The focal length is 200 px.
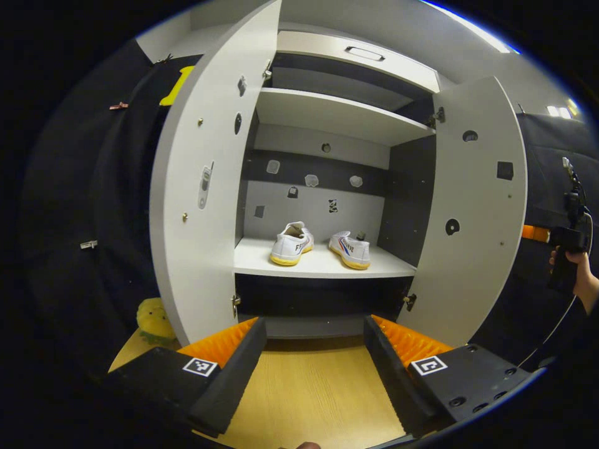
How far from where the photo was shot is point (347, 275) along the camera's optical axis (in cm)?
40.6

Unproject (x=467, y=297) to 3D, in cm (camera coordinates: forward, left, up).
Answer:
(25.3, -31.5, -15.9)

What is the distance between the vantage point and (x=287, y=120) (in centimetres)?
52.9

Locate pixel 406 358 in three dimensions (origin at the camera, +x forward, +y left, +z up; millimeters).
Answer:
(73, -57, -83)

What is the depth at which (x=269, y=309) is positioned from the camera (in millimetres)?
507

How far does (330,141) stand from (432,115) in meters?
0.348

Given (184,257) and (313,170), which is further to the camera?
(313,170)

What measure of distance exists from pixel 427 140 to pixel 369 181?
0.853 feet

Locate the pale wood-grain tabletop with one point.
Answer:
[314,400]

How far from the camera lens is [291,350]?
1.529 ft

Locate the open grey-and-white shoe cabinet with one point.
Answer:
[350, 68]

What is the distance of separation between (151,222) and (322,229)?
569 mm

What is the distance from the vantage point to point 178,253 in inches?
6.22

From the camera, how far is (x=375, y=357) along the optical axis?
96 millimetres

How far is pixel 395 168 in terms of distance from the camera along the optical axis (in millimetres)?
591

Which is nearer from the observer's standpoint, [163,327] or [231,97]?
[231,97]

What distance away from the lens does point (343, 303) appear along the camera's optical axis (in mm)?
574

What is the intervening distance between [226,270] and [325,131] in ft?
1.838

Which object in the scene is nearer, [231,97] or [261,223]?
[231,97]
